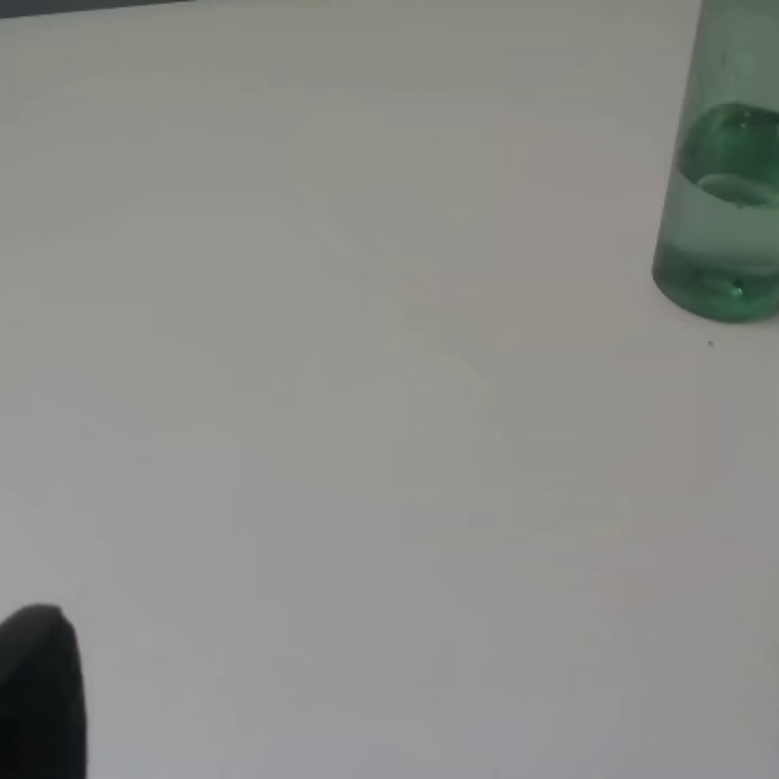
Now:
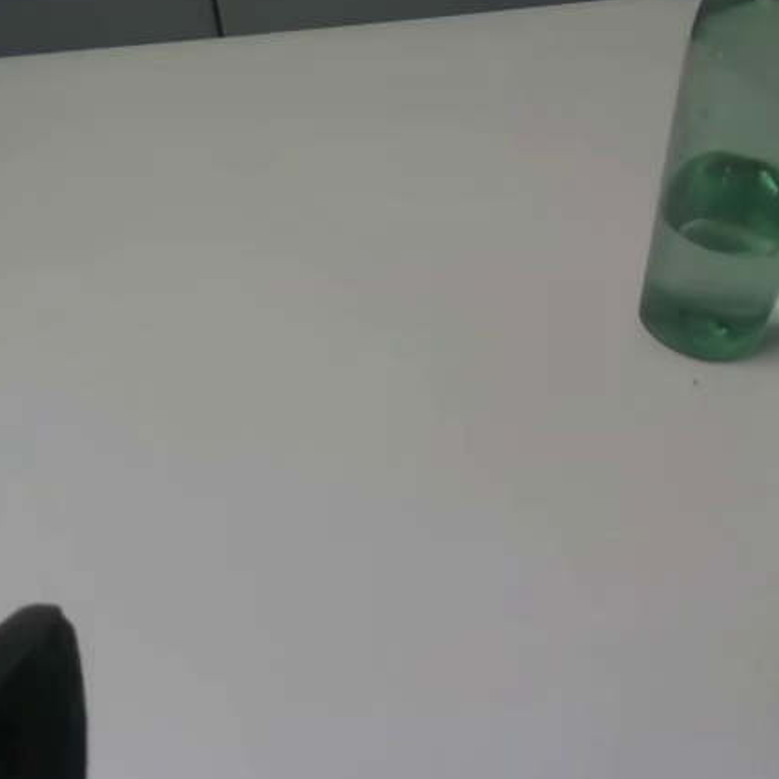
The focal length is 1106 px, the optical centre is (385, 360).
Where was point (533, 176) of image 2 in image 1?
[543, 136]
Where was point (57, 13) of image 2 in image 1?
out of view
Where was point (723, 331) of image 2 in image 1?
[739, 291]
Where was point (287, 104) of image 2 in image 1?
[291, 65]
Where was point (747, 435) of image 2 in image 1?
[763, 397]
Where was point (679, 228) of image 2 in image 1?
[696, 182]
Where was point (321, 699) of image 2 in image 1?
[327, 663]
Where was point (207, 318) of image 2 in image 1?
[209, 279]
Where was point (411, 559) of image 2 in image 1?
[418, 522]
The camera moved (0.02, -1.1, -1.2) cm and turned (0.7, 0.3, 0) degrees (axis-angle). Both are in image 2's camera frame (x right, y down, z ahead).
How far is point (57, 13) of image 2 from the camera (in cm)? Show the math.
Same point in image 1: out of view, so can't triangulate
Depth by eye ≈ 72.0 cm
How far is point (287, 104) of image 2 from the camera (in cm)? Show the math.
Same point in image 1: (291, 65)
Lens distortion: small
Corrected for the turn = (291, 65) rotated by (-0.7, -0.3, 0) degrees = (285, 79)
Shift in y = 79 - 104 = -25 px
Pixels from centre = 79 - 360 = -281 px
Depth = (focal length · move down - pixels from centre · move ahead) / shift = (1106 · (-1.1) - (-281) · (-1.2)) / (-25) = (-1216.6 - 337.2) / (-25) = -1553.8 / (-25) = 62.2 cm
